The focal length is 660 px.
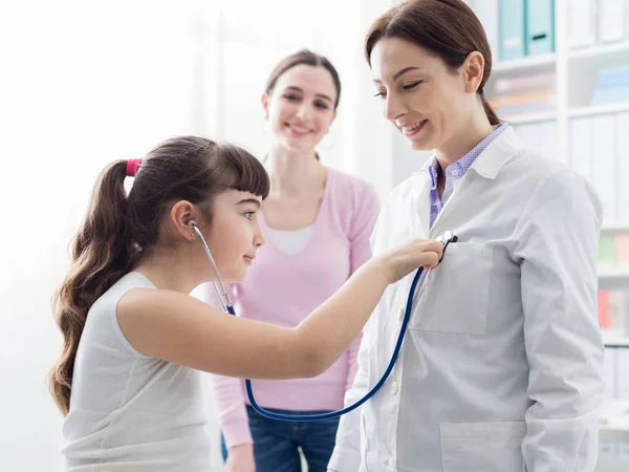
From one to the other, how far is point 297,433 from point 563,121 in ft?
5.73

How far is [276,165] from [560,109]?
140cm

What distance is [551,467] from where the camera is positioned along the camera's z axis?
3.34ft

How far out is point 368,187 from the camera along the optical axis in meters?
2.00

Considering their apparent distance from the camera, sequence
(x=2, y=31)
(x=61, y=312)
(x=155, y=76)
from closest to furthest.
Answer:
(x=61, y=312) < (x=2, y=31) < (x=155, y=76)

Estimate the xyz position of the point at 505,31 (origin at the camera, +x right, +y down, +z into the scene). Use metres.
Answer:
(0.85, -0.91, 2.92)

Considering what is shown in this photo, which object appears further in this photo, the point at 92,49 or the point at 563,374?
the point at 92,49

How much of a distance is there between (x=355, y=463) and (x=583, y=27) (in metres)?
2.16

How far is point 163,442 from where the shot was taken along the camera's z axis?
1.09 meters

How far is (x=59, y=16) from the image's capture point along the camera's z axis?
189cm

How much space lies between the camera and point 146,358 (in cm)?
110

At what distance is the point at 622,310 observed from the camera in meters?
2.65

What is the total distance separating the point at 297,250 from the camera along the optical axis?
1.89 m

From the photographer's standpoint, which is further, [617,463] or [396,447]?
[617,463]

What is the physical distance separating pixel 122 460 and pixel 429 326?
57 centimetres

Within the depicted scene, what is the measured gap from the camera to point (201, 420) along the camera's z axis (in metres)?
1.18

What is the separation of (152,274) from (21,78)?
946mm

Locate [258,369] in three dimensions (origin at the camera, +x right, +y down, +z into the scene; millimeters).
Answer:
(-90, 214, 1051)

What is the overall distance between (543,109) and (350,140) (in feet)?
2.81

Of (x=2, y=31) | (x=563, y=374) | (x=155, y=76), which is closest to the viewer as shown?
(x=563, y=374)

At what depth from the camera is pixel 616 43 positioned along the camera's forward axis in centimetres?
265

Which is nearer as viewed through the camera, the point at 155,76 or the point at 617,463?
the point at 155,76

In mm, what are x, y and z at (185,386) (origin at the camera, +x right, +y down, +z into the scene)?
(-227, 264, 1154)
